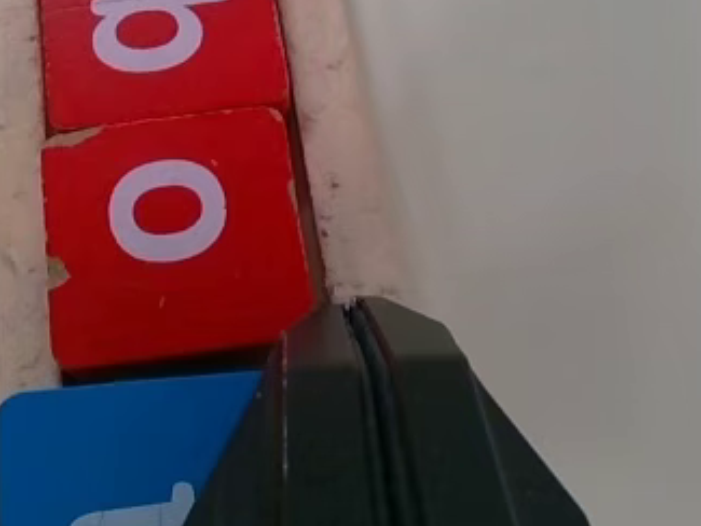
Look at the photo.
- Tell me how far into the scene the spot at pixel (85, 283) sits, measured from the camera. (in inches)
- approximately 3.8 inches
- Taking depth into account, what's the distance between the spot at pixel (324, 397) and the spot at pixel (380, 477) in inches?
- approximately 0.3 inches
- Would you say the spot at pixel (139, 261) lies more than 6 inches from where the camera is?
- no
- distance camera the spot at pixel (328, 149)
(in inches)
- approximately 4.5 inches
- Are the camera and the spot at pixel (380, 477) separated by more than 1.4 inches?
- yes
- depth from camera for the spot at pixel (324, 397)
(in inches)
- approximately 2.8 inches
- Depth of the spot at pixel (91, 16) from the viewer in inches?
- approximately 4.4 inches
- I'd like the distance from the camera to the spot at pixel (193, 162). (in inches)
- approximately 4.1 inches
